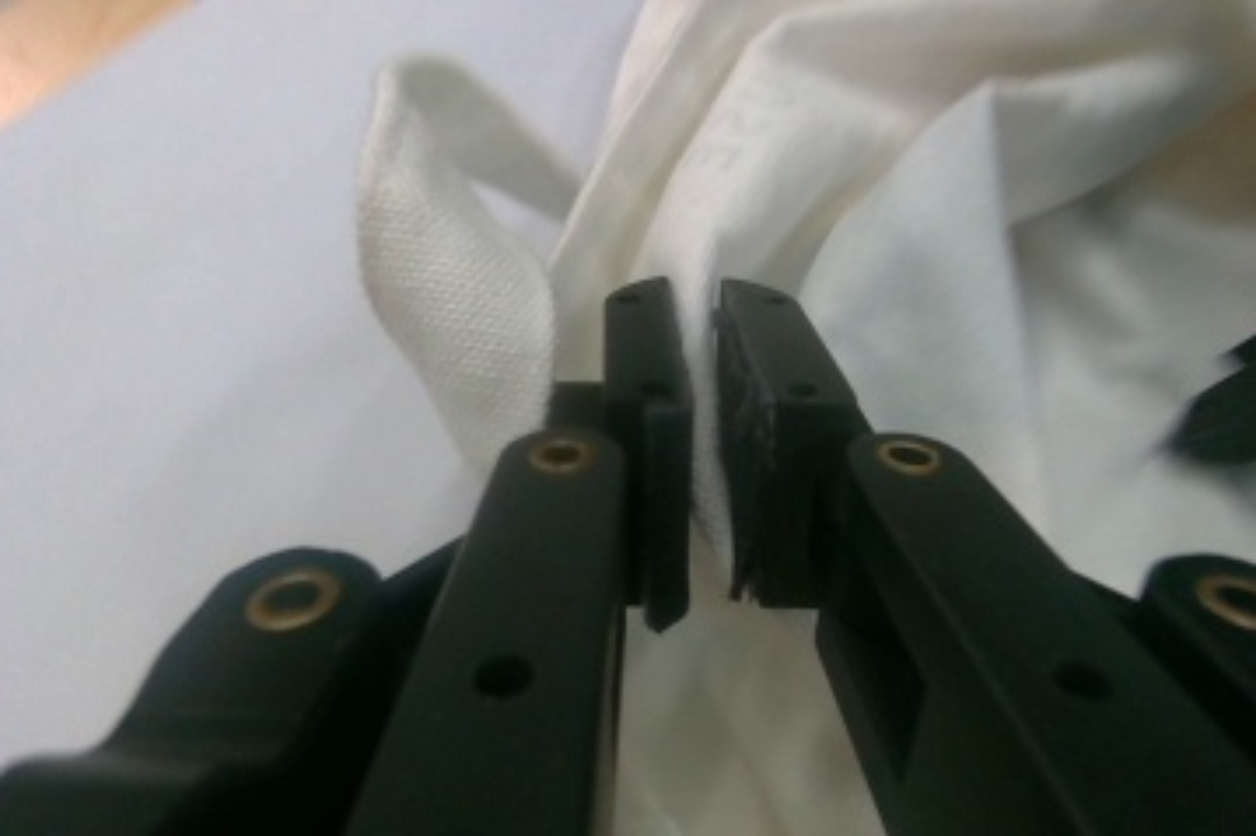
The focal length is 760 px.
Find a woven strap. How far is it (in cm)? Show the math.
Position in the image: (439, 295)
Endpoints: (362, 252), (545, 280)
Apparent size = √((545 − 362)² + (280 − 252)²) = 185 px
True size ≈ 2.5 cm
Distance from the camera = focal length × true size ÷ apparent size = 760 × 2.5 ÷ 185 = 10.3 cm
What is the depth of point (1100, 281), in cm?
16.9
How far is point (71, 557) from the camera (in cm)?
17.5
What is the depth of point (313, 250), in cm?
21.8
